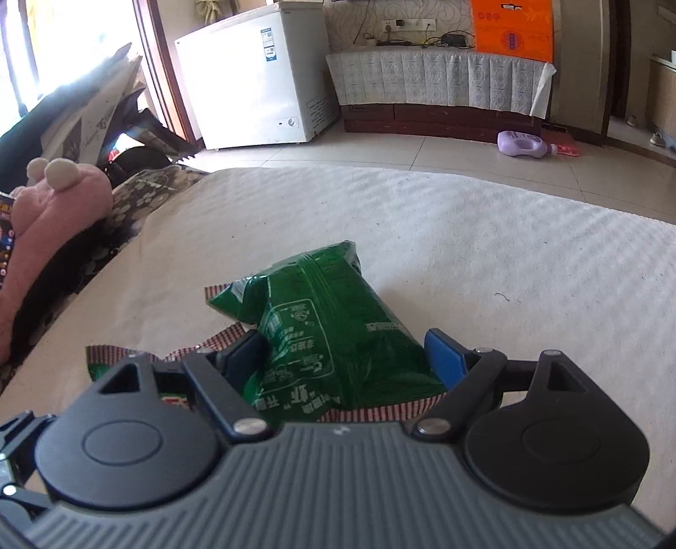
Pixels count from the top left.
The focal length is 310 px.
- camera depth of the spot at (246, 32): 126 cm.
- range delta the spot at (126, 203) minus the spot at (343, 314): 32 cm.
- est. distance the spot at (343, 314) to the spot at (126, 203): 51 cm.
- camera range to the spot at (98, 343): 22 cm.
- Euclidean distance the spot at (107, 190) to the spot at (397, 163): 120 cm.
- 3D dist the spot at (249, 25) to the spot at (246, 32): 4 cm.
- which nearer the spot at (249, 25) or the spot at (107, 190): The spot at (107, 190).
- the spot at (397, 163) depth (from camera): 136 cm.
